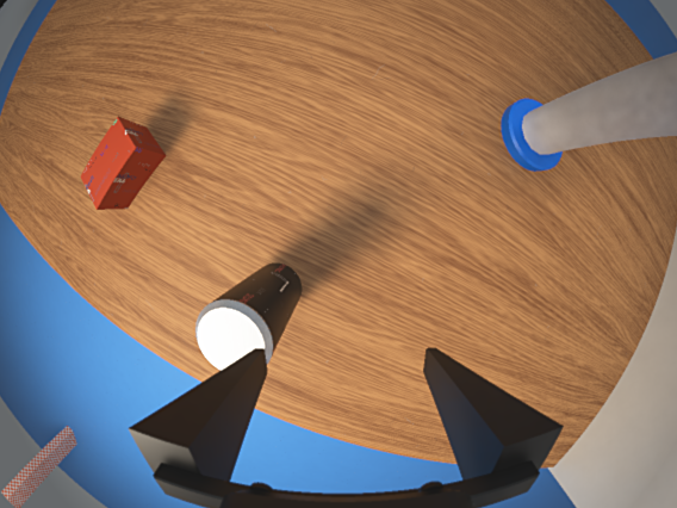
is the box at x=120, y=165 further away than 10 cm from cam
True or false? true
Determine the distance from the can at x=249, y=315 to pixel x=150, y=140. Use cm. 25.9 cm
Which is further into the scene, pixel x=150, y=140 or the can at x=249, y=315? pixel x=150, y=140
Does pixel x=579, y=468 lie beyond 12 cm of the camera? True or false? true
Which is more close to camera, pixel x=135, y=475 or pixel x=597, y=171? pixel x=597, y=171
Is pixel x=279, y=394 less than 20 cm from the camera? True or false? false
What's the camera's distance to pixel x=306, y=239 (cm)? 27.4 cm
